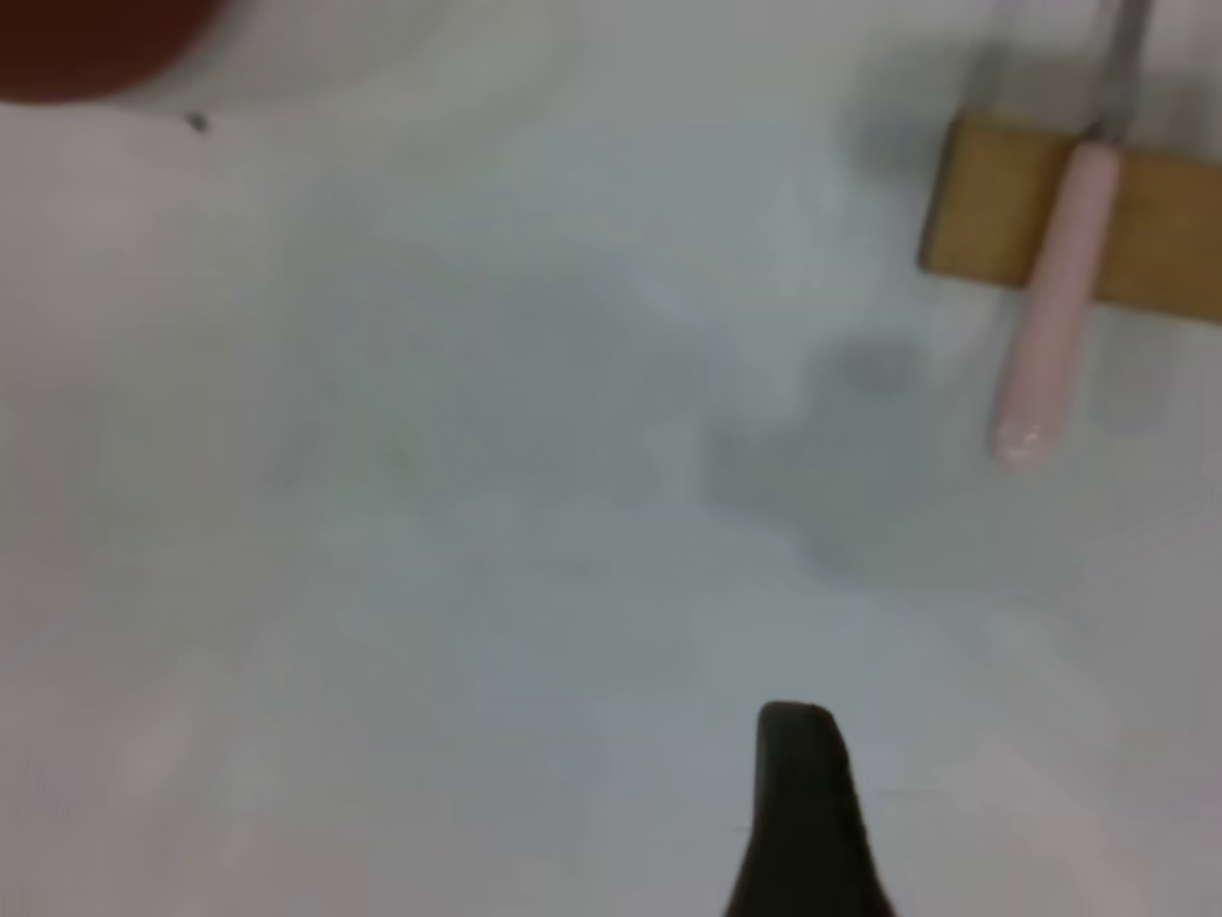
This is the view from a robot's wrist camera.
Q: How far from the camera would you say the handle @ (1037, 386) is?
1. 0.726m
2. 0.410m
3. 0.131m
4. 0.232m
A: 4.
